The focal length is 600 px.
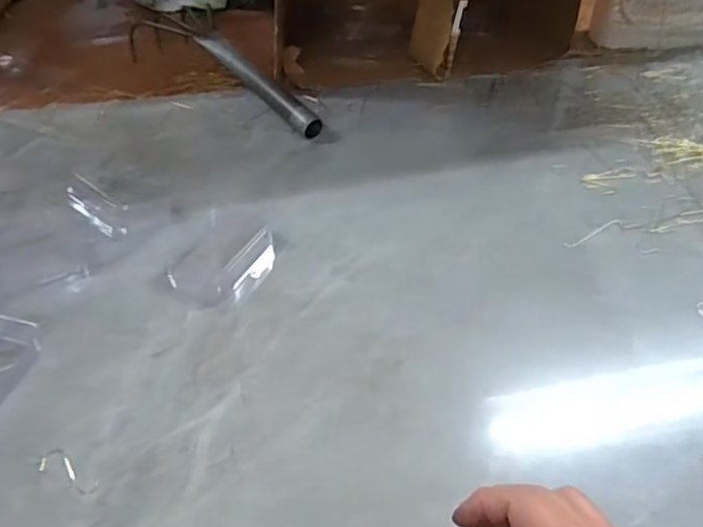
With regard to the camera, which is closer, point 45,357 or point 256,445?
point 256,445

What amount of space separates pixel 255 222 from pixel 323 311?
11.5 cm

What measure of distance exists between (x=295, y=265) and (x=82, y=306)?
0.530ft

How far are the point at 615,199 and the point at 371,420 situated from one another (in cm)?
32.4

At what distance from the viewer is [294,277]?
48.3cm

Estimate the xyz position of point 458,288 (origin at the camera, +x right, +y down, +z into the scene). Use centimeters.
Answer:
(8.4, 1.9, 47.0)

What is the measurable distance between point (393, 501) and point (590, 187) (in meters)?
0.358

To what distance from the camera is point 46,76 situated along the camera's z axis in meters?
0.724

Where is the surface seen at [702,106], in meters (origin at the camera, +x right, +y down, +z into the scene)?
(0.403, -0.181, 0.668)

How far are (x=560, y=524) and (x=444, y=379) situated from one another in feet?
0.493

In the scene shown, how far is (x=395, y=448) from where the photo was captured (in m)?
0.382

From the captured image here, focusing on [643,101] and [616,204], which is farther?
[643,101]

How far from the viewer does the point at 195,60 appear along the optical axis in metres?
0.772

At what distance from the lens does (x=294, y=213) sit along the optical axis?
0.531 metres

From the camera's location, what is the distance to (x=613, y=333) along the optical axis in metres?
0.441

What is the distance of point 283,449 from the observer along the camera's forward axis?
380 mm

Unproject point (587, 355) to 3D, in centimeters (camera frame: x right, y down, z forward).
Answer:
(16.9, 6.6, 42.8)

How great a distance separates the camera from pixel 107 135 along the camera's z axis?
0.617 metres

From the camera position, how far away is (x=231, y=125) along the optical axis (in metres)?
0.639

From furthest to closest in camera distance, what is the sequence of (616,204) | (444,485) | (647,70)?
(647,70)
(616,204)
(444,485)

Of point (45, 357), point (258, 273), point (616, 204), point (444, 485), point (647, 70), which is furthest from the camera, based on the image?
point (647, 70)

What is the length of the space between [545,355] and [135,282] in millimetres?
314

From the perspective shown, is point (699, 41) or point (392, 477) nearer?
point (392, 477)
